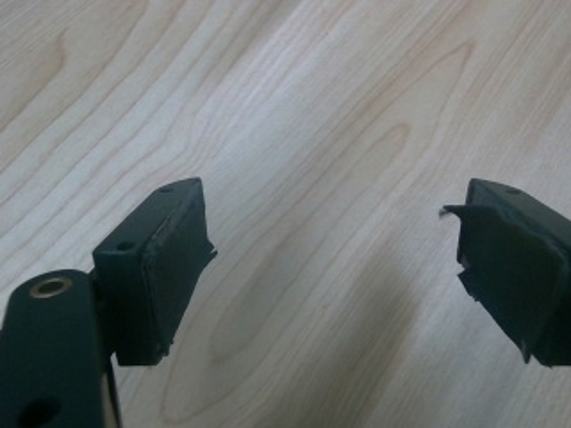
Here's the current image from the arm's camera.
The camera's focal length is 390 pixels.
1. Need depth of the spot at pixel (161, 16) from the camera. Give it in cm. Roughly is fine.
16 cm.
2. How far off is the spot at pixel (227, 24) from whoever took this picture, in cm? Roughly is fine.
16 cm.
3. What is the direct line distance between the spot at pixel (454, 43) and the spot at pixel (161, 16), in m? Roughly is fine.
0.12 m.
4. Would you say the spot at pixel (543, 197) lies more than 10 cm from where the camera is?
Yes.
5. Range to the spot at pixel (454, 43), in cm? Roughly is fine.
15 cm.
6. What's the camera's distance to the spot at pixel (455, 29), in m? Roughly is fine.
0.16 m.
